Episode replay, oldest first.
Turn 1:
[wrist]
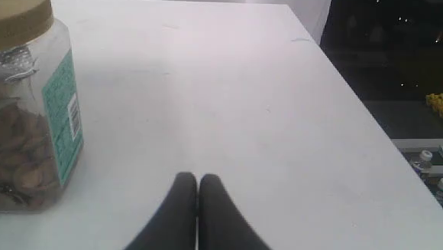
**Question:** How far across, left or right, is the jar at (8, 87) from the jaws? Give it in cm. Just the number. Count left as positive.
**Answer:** +11.9

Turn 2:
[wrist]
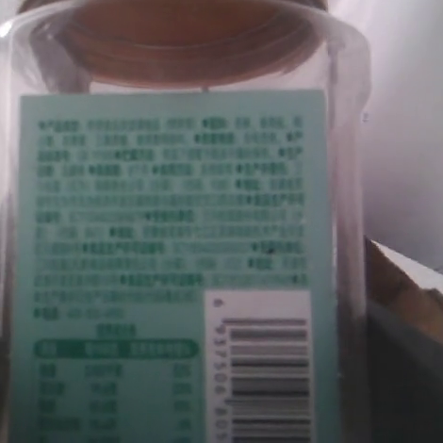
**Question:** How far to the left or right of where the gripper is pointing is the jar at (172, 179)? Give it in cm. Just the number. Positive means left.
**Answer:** -0.2

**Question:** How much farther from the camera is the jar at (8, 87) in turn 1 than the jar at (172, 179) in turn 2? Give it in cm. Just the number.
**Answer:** 17.2

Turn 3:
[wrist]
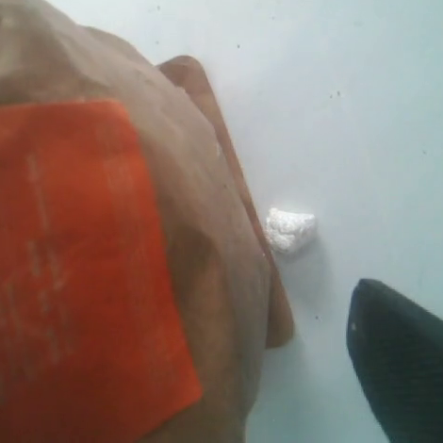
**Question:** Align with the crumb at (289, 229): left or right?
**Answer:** right

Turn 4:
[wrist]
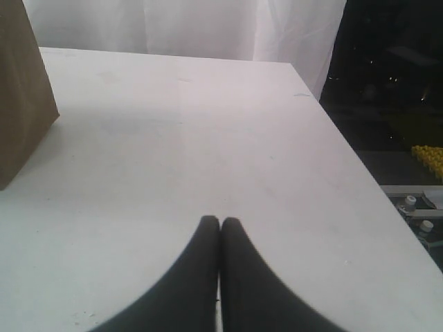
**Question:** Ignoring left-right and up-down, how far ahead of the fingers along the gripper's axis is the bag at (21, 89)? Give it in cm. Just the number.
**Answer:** 27.8

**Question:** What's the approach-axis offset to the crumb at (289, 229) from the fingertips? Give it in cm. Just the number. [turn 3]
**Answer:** 6.1

